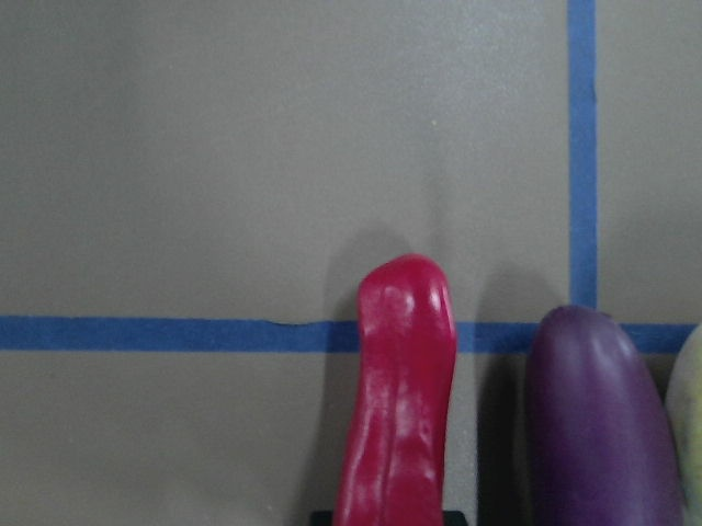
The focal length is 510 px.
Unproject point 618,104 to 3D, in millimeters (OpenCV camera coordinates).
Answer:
(90, -54, 172)

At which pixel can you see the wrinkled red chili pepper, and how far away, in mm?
[400, 384], 139 mm

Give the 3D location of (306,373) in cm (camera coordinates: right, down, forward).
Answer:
(-1.4, 3.3, 15.8)

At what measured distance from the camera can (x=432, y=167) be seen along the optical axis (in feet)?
0.536

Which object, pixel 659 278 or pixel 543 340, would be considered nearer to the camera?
pixel 543 340

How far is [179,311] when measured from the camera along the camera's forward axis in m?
0.153

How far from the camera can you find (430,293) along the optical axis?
5.60 inches

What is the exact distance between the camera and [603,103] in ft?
0.561

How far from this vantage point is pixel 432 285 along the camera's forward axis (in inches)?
5.63

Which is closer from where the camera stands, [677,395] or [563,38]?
[677,395]

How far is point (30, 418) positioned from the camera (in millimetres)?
147

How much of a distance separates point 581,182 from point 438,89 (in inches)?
2.25

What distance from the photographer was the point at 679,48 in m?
0.175

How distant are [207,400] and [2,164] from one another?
9.1 centimetres

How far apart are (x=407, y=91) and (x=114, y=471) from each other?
0.147 meters

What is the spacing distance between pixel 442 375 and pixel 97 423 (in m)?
0.102

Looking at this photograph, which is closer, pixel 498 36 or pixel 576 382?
pixel 576 382

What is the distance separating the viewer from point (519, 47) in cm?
16.8
